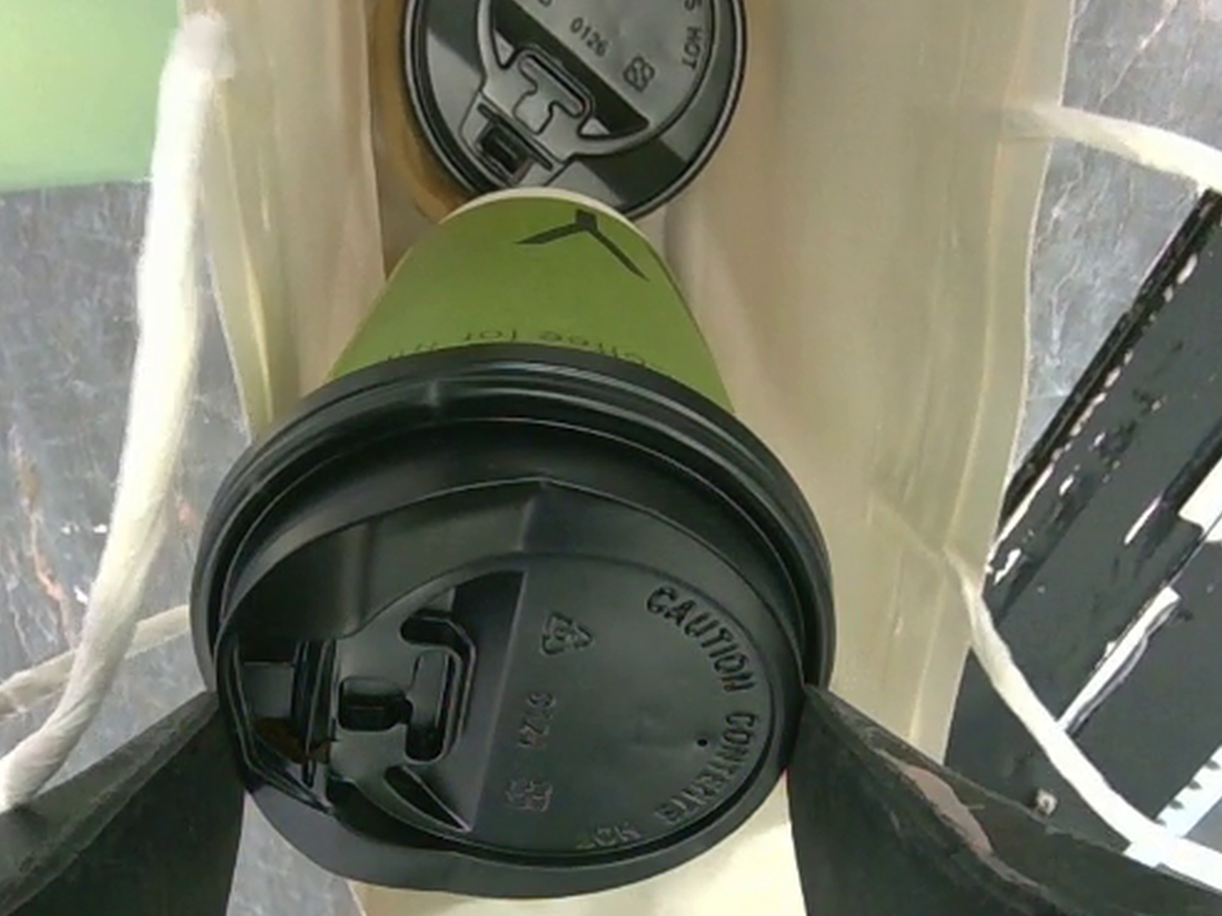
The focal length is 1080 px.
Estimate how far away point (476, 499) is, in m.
0.121
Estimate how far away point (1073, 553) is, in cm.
41.1
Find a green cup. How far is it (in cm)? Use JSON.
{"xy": [48, 48], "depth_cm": 36.6}
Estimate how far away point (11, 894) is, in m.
0.080
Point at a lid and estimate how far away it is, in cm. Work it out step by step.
Location: (508, 598)
Edge pixels: (197, 621), (825, 621)
Apparent size = 825 - 197 = 628 px
True size ≈ 8.0 cm
Depth = focal length × true size / apparent size = 1080 × 8.0 / 628 = 13.8 cm
